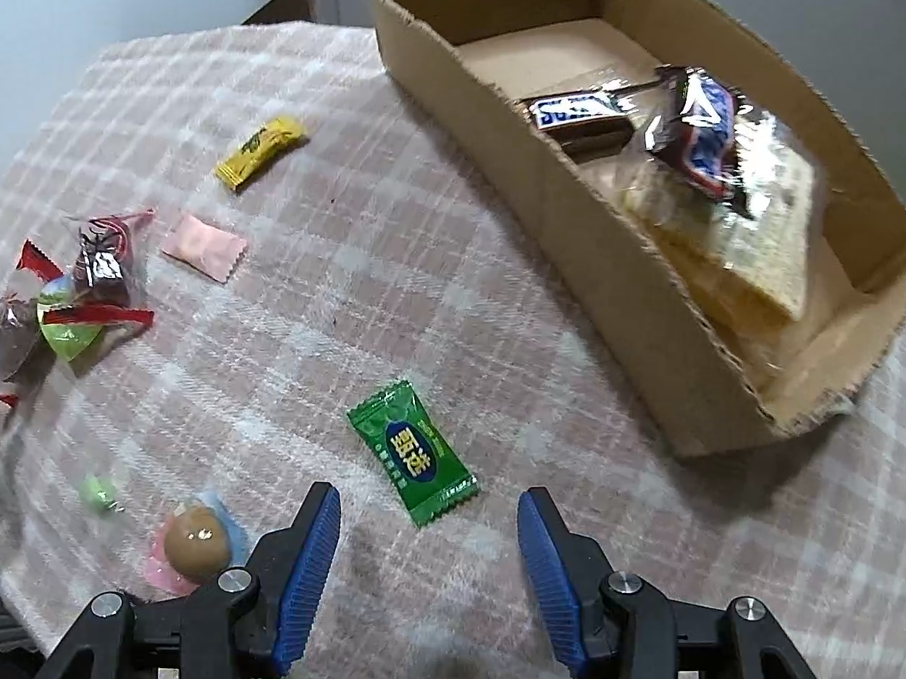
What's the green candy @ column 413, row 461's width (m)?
0.023
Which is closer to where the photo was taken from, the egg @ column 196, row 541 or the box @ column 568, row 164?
box
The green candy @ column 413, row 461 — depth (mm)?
150
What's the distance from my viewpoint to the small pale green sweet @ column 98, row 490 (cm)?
14.7
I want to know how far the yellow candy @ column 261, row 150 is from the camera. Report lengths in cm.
18.7
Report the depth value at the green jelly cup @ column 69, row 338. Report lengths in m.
0.163
